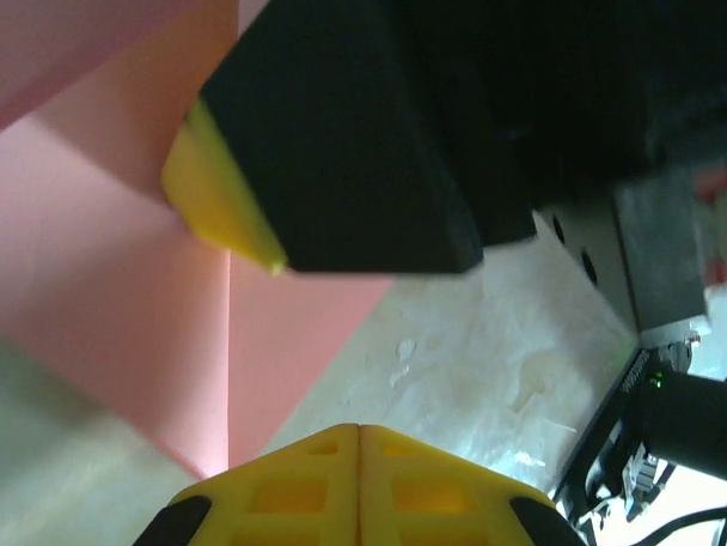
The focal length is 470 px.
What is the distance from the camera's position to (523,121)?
78 millimetres

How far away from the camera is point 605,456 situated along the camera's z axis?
29.0 cm

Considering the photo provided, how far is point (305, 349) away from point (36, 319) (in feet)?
0.229

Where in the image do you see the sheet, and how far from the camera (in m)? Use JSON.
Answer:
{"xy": [112, 297], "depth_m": 0.105}

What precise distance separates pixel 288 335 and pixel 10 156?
7.9 cm

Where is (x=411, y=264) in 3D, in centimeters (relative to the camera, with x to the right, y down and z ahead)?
(0.9, -0.2, 8.4)

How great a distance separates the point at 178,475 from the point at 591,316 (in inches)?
9.57

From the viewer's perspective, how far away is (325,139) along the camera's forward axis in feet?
0.248

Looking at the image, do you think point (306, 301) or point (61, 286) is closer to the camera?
point (61, 286)

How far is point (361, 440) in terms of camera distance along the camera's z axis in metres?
0.082

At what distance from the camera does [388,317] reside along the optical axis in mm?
164

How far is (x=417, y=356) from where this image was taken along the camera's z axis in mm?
177

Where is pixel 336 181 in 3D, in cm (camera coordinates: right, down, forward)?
(-0.5, -1.5, 7.9)

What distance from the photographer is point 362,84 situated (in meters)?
0.071

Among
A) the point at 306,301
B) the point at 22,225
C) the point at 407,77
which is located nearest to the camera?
the point at 407,77

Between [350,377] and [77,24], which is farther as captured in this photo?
[350,377]

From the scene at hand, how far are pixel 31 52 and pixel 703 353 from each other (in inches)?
21.74

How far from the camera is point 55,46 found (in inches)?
3.69
